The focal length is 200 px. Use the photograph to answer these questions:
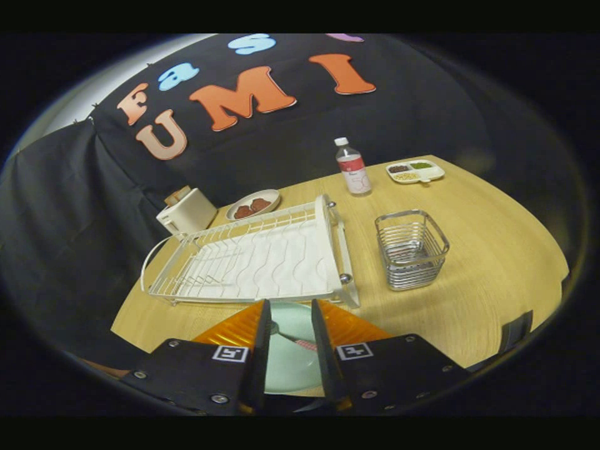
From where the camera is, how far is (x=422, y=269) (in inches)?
8.31

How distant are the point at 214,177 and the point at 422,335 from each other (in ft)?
2.838

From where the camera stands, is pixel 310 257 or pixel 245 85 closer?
pixel 310 257

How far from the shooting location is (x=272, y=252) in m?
0.410

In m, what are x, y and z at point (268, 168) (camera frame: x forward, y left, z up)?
(0.726, 0.113, 0.241)

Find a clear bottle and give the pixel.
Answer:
(354, 167)

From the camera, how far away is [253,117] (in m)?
0.609

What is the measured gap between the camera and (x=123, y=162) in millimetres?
730

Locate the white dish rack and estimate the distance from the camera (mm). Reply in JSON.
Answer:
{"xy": [257, 259], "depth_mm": 408}

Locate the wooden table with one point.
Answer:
[489, 281]

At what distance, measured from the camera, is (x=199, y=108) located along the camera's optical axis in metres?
0.590

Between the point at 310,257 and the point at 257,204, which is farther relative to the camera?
the point at 257,204

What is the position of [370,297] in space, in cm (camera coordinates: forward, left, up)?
(25.6, -10.1, -11.4)

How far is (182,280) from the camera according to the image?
1.415 feet

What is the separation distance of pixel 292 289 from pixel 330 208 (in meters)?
0.171

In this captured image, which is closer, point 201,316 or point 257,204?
point 201,316

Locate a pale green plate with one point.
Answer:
(293,362)

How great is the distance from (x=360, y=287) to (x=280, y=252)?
18.2 cm

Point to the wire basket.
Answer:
(410, 250)

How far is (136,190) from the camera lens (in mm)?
814

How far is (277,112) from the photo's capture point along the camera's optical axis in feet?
1.949

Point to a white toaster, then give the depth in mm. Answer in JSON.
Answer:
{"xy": [186, 212], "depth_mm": 576}

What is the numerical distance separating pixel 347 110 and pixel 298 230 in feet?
1.625
